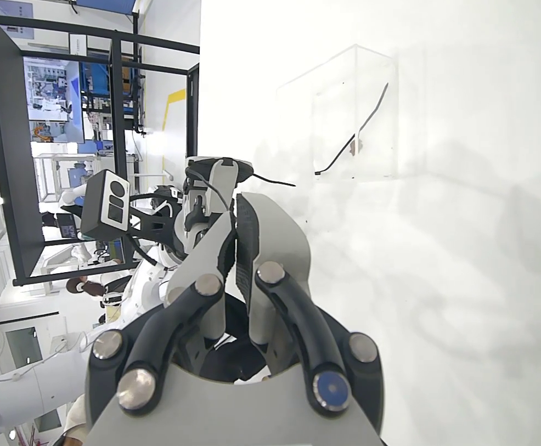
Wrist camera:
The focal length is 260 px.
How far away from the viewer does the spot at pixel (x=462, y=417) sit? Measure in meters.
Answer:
I'd say 0.191 m.
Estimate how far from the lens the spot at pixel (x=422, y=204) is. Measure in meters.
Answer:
I'd estimate 0.196 m.
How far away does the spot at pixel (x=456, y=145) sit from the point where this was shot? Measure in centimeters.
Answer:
Depth: 17.1 cm.
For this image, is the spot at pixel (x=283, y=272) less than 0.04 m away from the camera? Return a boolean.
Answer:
false
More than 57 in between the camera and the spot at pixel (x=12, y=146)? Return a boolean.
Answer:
false
